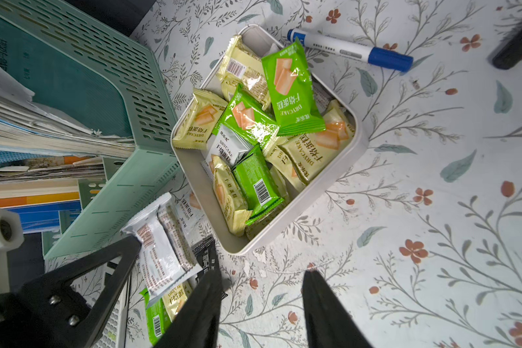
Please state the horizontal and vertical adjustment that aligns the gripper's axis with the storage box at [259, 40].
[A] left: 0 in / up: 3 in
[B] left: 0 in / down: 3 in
A
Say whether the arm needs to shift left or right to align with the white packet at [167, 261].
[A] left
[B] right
A
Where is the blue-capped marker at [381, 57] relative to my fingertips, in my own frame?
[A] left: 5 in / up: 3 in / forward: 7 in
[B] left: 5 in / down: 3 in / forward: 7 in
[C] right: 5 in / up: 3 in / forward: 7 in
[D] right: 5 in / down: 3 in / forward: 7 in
C
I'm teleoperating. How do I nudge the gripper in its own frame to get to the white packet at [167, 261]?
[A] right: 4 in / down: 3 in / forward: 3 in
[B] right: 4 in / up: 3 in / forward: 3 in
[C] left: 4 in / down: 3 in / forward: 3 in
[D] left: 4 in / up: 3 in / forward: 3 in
C
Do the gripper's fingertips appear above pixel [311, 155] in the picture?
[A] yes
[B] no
B
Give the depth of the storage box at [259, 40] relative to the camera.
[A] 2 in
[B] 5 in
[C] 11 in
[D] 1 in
C
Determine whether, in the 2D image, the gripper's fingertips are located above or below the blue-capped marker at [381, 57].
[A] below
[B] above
A
